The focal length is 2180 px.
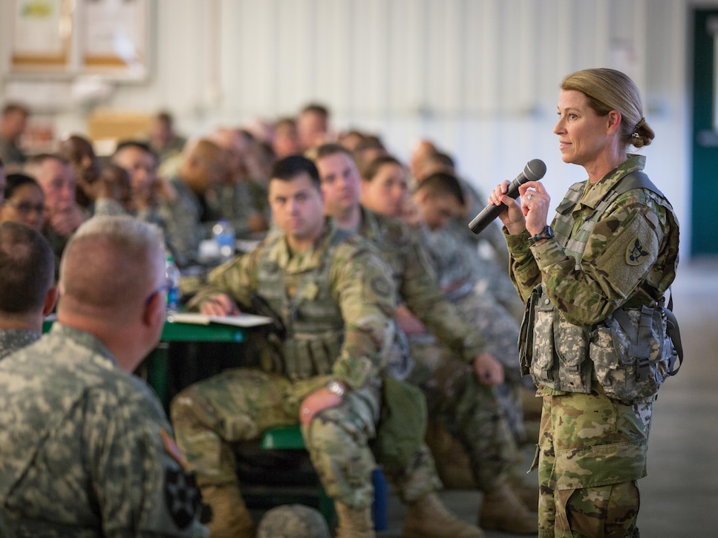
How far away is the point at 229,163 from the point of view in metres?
16.4

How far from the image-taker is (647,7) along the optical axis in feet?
85.3

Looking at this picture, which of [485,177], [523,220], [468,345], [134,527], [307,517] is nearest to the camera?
[134,527]

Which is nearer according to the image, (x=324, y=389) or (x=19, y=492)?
(x=19, y=492)

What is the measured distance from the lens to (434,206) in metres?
11.2

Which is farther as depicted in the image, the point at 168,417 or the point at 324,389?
the point at 168,417

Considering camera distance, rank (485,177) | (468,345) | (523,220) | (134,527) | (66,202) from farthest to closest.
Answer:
1. (485,177)
2. (66,202)
3. (468,345)
4. (523,220)
5. (134,527)

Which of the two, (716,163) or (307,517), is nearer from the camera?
(307,517)

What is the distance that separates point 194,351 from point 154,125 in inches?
513

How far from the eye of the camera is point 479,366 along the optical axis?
8.56 m

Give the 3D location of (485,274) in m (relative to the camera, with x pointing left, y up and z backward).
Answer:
(-0.75, -0.04, -12.95)

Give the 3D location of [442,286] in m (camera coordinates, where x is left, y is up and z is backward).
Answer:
(-0.41, -0.09, -10.82)

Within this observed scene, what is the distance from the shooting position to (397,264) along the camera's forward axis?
29.4ft

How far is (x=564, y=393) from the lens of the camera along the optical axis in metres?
5.31

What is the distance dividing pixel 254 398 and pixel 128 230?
411 cm

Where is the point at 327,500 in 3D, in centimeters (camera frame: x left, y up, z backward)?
(11, -84, -792)

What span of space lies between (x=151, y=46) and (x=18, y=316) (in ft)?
72.9

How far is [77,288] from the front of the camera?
3785 mm

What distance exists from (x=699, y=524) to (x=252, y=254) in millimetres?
2043

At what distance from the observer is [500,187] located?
5.15 meters

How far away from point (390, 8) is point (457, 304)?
1568 centimetres

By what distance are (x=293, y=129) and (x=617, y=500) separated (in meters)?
14.4

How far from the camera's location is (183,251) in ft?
42.8
